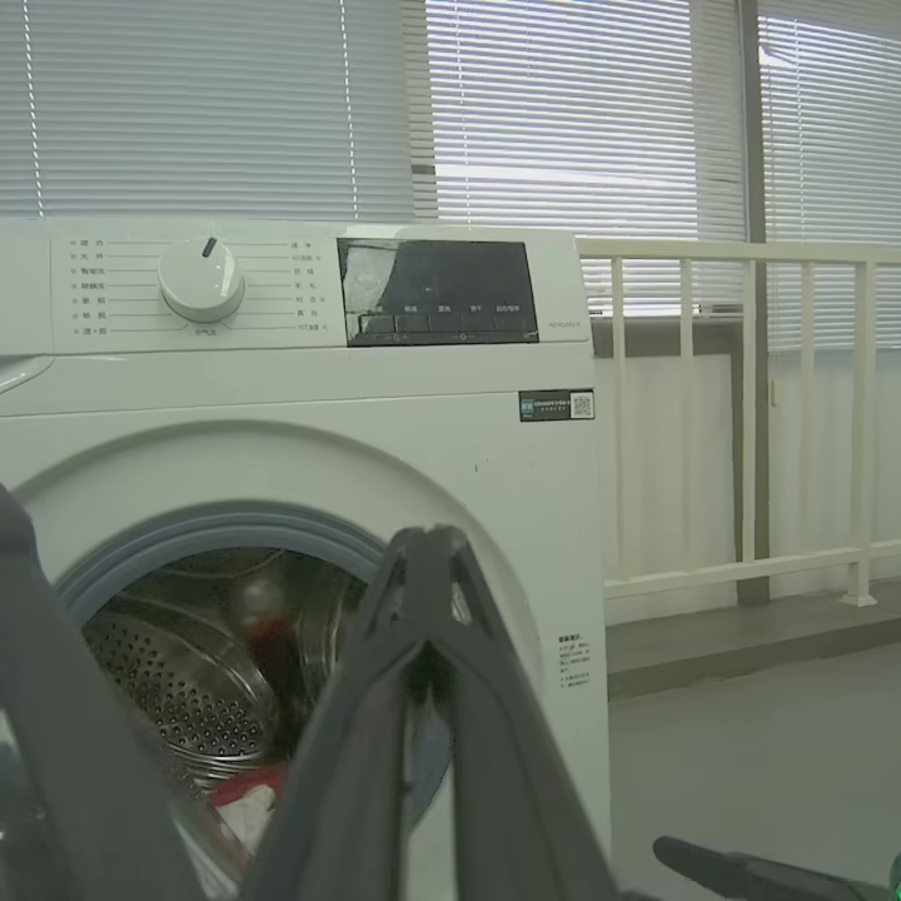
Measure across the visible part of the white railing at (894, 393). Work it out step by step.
Actual size ≈ 84.7 cm
Edge pixels: (891, 555), (897, 249)
Size in pixels = sqrt((897 - 891)^2 + (555 - 249)^2) = 306 px
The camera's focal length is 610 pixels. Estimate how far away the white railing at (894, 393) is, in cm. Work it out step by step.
Distance = focal length * actual size / size in pixels = 610 * 84.7 / 306 = 168.8 cm
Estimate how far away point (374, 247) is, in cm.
44.4
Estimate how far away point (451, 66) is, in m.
1.49
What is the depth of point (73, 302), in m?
0.39
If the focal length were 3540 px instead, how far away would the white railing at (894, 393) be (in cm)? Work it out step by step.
Distance = focal length * actual size / size in pixels = 3540 * 84.7 / 306 = 979.9 cm
